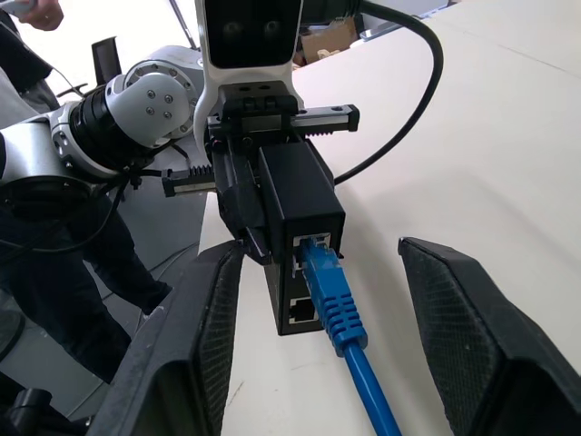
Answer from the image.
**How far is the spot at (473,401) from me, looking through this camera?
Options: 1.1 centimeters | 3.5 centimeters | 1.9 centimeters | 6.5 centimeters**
6.5 centimeters

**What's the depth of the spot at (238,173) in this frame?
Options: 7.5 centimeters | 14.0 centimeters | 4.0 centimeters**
14.0 centimeters

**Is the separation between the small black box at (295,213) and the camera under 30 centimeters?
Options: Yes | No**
Yes

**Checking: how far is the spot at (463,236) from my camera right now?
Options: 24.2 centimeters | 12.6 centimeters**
24.2 centimeters

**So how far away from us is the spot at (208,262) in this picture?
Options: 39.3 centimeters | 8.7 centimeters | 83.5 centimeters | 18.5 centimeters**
8.7 centimeters

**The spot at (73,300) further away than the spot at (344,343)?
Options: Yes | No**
Yes

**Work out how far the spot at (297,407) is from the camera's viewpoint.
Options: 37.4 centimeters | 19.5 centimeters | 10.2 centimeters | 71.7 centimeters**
19.5 centimeters

